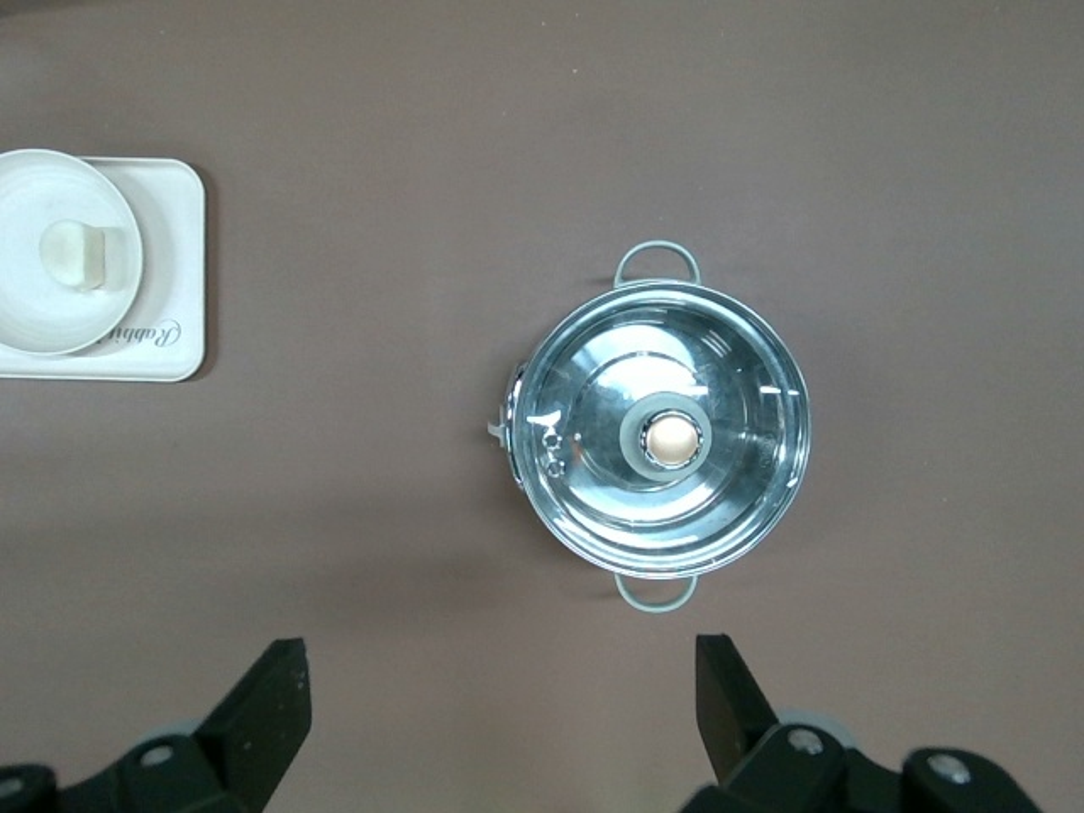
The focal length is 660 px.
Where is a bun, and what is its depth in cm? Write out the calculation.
Location: (77, 254)
Edges: (71, 221), (71, 287)
Apparent size = 287 − 221 = 66 px
True size ≈ 6.3 cm
Distance = focal length × true size / apparent size = 660 × 6.3 / 66 = 63.0 cm
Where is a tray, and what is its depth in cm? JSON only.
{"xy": [171, 254], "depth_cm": 65.5}
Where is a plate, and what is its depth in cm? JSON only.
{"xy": [34, 305], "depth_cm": 65.8}
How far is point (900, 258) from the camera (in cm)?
64.5
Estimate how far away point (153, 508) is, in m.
0.67
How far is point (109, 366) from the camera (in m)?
0.66
